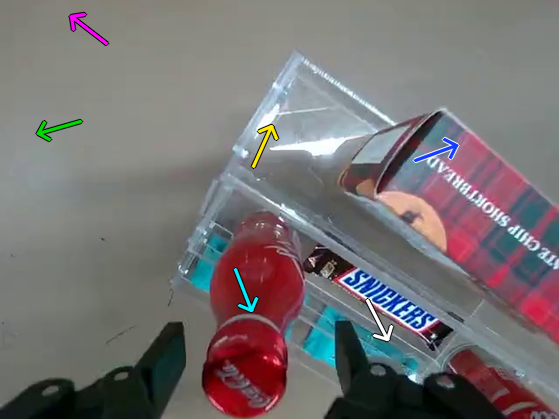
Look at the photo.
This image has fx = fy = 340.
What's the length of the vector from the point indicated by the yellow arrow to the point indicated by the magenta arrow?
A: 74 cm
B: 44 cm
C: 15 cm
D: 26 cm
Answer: D
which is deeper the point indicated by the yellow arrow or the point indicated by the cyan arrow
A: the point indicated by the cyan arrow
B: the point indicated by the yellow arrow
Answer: B
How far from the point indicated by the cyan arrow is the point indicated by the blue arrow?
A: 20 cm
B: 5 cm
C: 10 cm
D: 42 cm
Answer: C
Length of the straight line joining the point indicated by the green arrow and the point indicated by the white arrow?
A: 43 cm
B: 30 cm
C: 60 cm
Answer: A
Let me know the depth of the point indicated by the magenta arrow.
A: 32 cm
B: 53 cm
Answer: A
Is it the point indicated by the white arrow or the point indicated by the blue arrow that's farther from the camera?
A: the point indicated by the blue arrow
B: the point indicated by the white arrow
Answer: B
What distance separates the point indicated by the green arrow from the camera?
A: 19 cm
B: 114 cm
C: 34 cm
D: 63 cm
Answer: C
